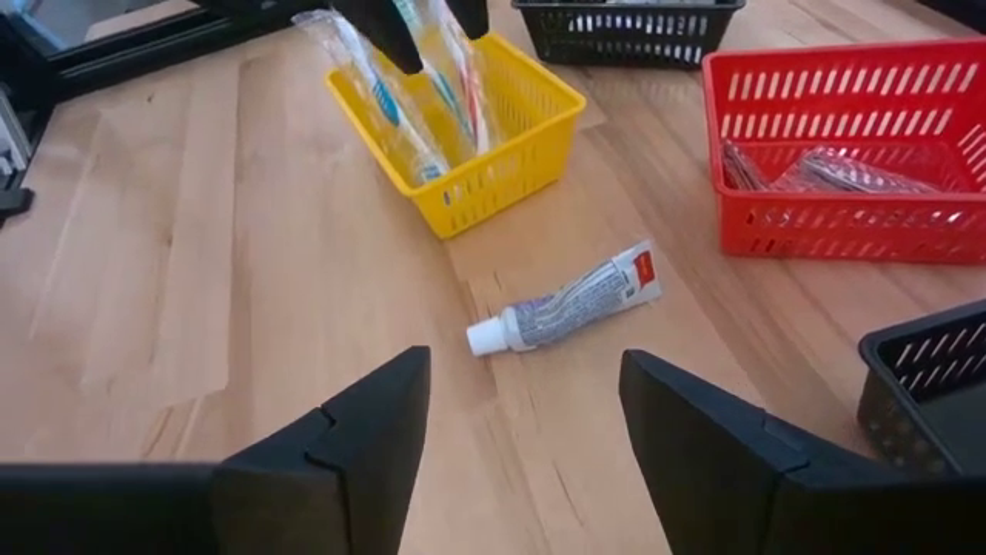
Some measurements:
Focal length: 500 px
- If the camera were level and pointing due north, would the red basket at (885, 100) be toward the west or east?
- East.
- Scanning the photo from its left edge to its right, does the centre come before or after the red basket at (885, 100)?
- Before.
